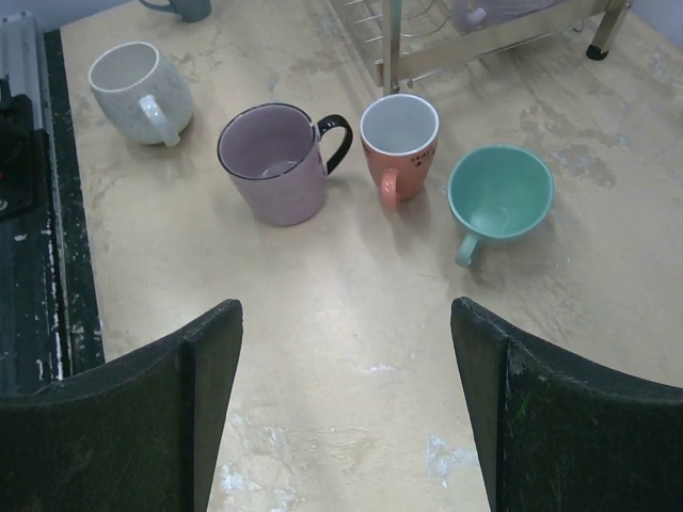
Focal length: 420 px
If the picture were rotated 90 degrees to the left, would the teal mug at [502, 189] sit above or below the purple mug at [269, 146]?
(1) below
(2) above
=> (2) above
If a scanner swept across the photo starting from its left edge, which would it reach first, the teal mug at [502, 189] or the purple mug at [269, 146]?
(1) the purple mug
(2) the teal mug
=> (1) the purple mug
